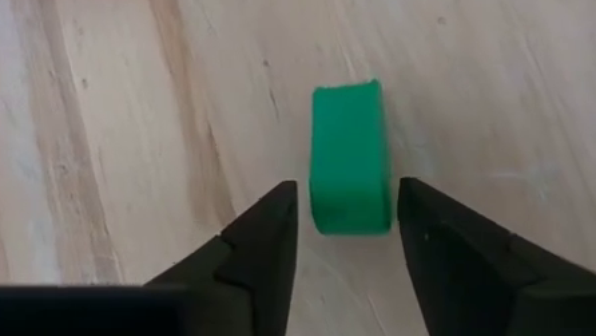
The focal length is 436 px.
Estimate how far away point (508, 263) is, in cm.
6.3
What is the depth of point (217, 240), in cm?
7.2
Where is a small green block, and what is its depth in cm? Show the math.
Location: (351, 158)
Opposite edges: (347, 85), (351, 235)
Span in the image = sqrt((351 - 347)^2 + (235 - 85)^2) = 150 px
Actual span ≈ 3.6 cm
Distance from the camera = focal length * actual span / span in the image = 436 * 3.6 / 150 = 10.5 cm
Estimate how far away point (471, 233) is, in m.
0.074
